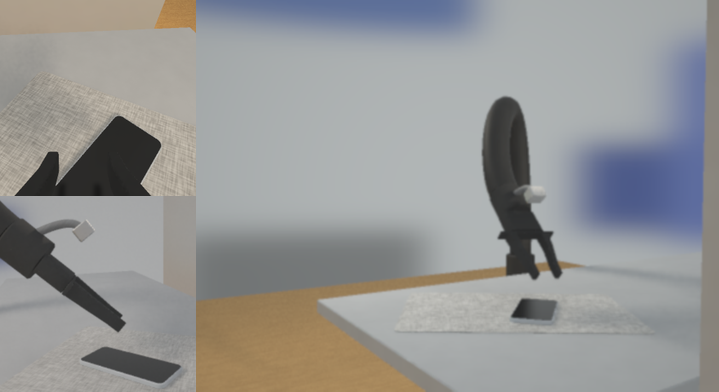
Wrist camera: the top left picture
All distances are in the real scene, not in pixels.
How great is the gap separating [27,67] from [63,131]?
16.0cm

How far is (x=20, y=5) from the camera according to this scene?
1.588 feet

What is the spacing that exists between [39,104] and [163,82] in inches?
8.95

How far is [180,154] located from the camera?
22.4 cm

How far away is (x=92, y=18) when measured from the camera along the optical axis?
1.857 ft

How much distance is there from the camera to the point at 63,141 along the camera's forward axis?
0.214m

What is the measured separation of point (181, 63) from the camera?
36.0cm

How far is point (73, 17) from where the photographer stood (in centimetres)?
54.7

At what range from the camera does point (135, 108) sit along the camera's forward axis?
26.5cm

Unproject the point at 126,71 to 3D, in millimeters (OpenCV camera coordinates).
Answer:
(56, -52, 327)

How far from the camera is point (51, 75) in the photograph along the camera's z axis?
0.294 m

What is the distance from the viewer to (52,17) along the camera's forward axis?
1.747 ft

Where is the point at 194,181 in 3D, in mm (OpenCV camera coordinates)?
(116, 102, 203)

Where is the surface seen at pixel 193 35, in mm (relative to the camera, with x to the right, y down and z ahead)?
(240, -157, 442)
